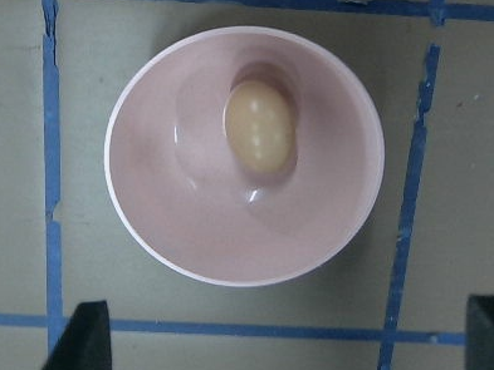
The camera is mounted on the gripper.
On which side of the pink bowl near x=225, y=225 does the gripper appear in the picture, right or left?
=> Right.
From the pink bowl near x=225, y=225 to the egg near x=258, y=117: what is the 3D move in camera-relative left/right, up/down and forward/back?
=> Right by 2.0 centimeters, then up by 6.9 centimeters, then back by 3.0 centimeters.
